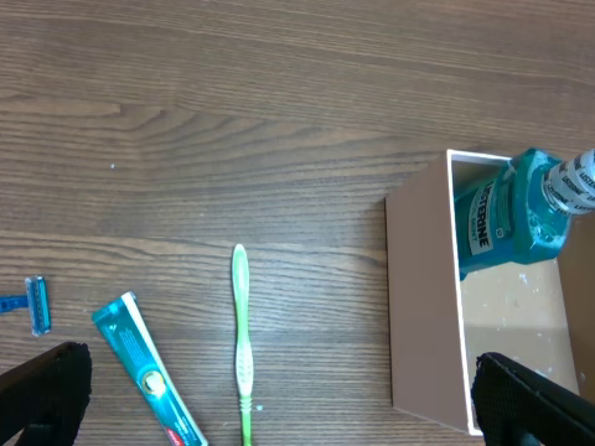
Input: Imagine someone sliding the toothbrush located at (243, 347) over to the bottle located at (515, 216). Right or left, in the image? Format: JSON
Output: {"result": "right"}
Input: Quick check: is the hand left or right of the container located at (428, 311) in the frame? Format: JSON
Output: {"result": "left"}
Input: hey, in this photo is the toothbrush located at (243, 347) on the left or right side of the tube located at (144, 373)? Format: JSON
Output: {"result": "right"}
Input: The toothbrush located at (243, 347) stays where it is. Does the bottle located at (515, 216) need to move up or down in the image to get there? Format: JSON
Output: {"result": "down"}
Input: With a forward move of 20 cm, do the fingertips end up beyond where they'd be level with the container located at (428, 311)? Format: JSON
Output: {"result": true}
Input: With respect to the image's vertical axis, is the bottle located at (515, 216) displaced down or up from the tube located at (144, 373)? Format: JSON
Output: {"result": "up"}
